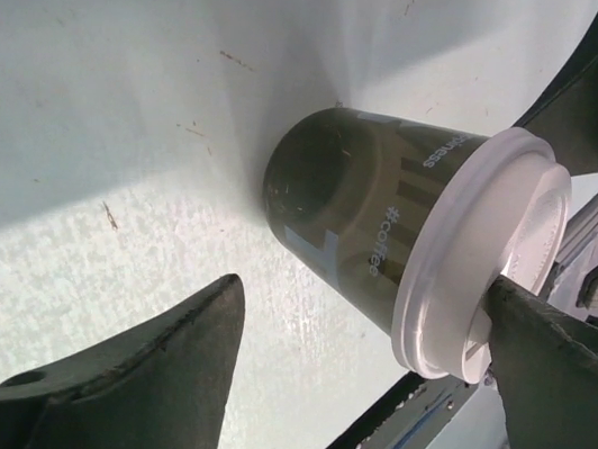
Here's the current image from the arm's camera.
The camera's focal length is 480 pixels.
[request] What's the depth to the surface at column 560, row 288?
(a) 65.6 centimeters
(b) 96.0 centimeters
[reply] a
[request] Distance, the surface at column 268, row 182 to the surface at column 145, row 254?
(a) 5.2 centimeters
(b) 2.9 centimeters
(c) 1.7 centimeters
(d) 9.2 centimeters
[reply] a
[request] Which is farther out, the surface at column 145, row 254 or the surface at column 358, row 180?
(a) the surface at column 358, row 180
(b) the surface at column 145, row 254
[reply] b
